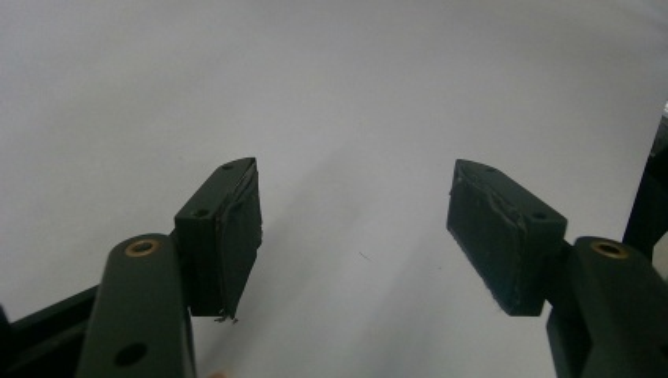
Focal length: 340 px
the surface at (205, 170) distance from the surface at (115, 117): 44 millimetres
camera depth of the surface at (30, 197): 123 millimetres
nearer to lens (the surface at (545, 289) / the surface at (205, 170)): The surface at (545, 289)
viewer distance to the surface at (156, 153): 141 millimetres
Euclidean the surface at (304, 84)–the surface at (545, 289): 138 millimetres
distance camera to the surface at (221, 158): 146 millimetres
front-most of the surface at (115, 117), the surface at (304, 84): The surface at (115, 117)
